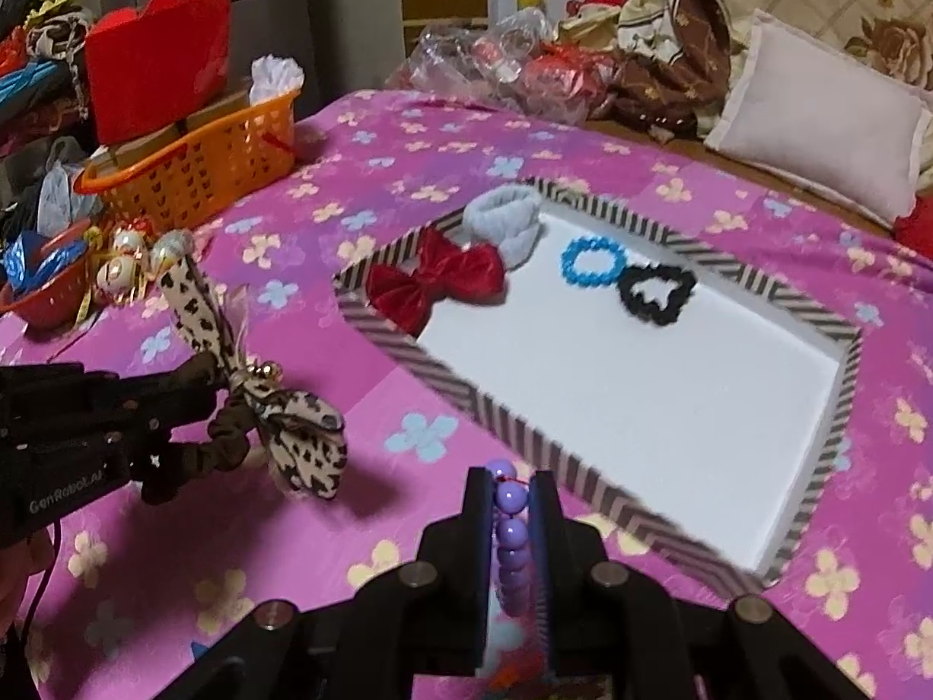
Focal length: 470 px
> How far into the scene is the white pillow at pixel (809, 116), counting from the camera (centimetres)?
About 60.2 cm from the camera.
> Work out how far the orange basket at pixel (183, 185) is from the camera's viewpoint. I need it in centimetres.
The depth is 43.1 cm.
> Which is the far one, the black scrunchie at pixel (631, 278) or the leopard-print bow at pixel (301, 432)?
The black scrunchie, it's more distant.
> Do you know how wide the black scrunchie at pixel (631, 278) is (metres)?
It's about 0.056 m across.
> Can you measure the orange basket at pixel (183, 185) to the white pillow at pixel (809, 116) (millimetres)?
About 966 mm apart.
